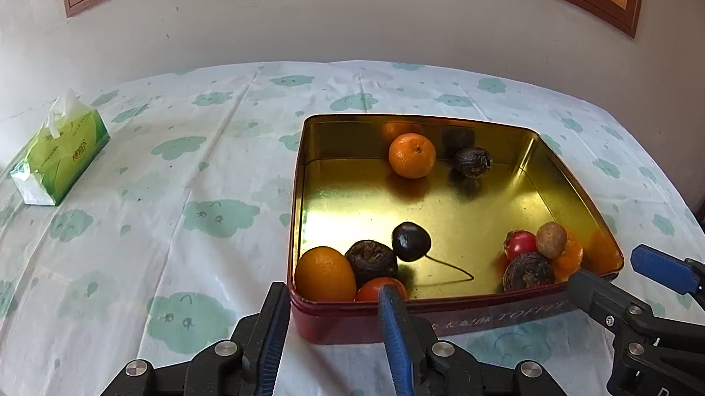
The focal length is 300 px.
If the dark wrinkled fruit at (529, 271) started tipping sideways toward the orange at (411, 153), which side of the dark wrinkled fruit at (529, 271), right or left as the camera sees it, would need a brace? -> left
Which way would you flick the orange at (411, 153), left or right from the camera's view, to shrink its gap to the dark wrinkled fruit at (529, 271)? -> right
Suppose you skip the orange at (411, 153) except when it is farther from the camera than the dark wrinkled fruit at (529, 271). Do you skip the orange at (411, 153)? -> no
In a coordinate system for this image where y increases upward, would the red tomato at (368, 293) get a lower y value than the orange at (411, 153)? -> yes
